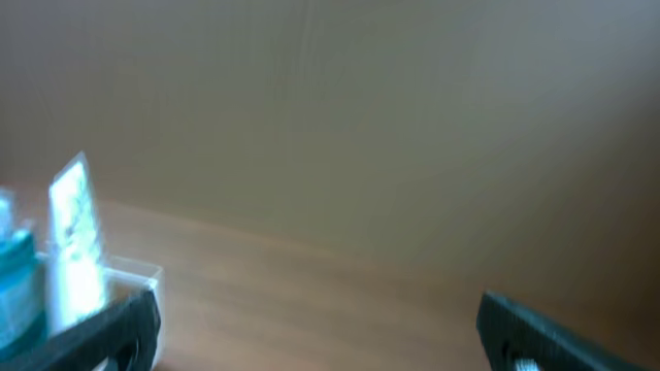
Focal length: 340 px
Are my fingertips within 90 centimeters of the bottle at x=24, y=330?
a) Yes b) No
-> a
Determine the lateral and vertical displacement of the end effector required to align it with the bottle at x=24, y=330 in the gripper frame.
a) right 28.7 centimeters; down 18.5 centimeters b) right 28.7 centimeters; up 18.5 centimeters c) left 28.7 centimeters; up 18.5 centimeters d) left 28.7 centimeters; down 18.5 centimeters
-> d
